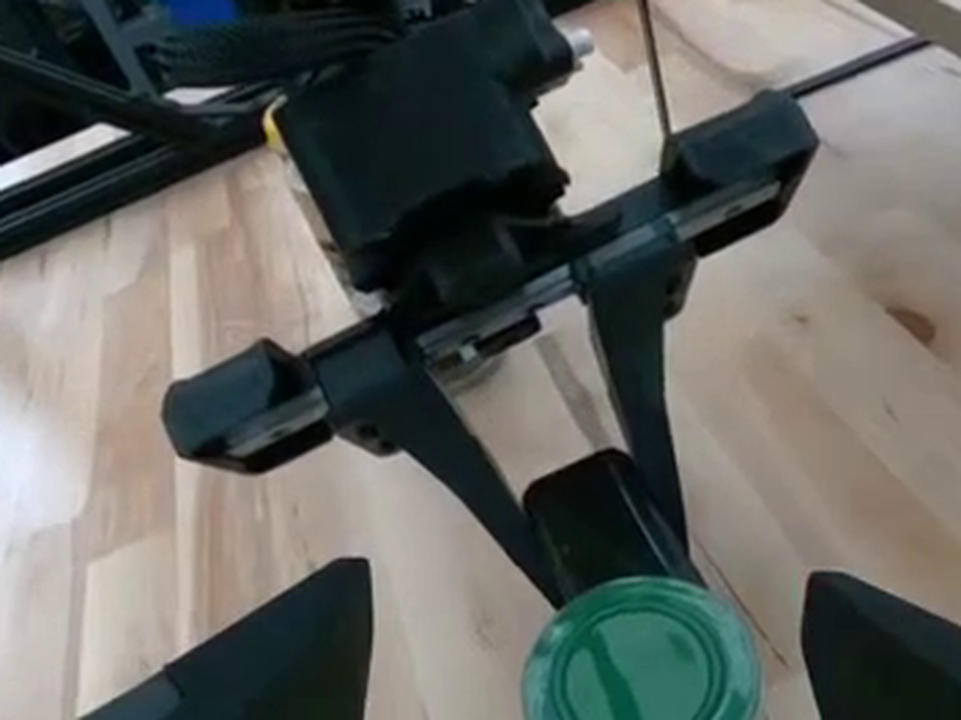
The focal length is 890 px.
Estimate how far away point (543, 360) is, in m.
0.396
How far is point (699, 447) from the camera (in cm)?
33.8
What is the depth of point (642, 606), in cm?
17.5
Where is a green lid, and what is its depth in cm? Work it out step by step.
Pixel: (644, 674)
Edge pixels: (524, 698), (759, 698)
Apparent size = 759 − 524 = 235 px
Actual size ≈ 4.3 cm
Depth = focal length × actual size / apparent size = 890 × 4.3 / 235 = 16.3 cm
